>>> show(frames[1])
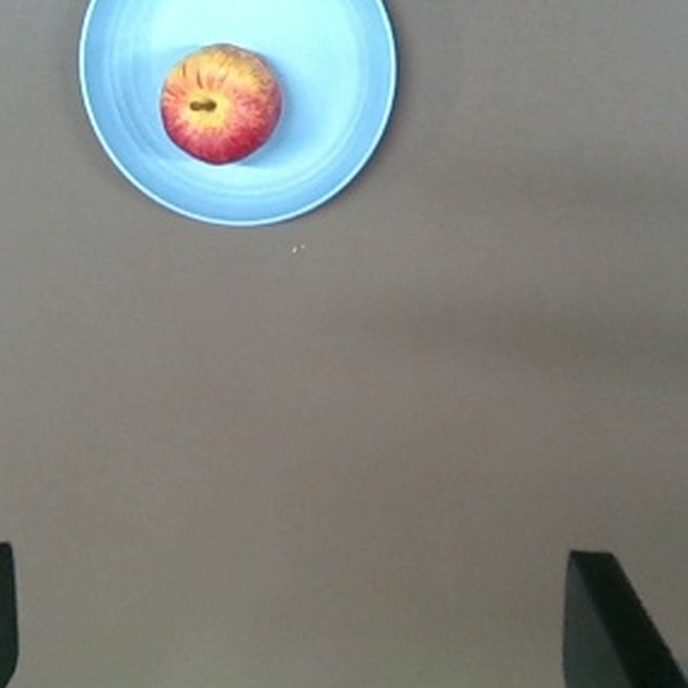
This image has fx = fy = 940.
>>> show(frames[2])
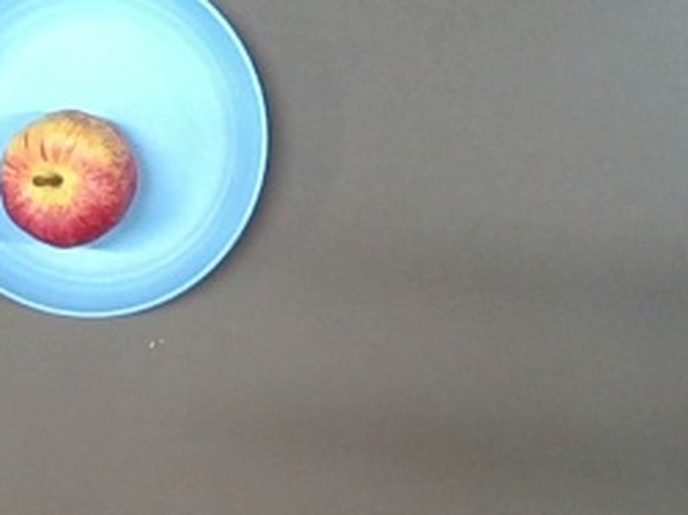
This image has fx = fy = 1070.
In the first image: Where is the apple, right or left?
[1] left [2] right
1
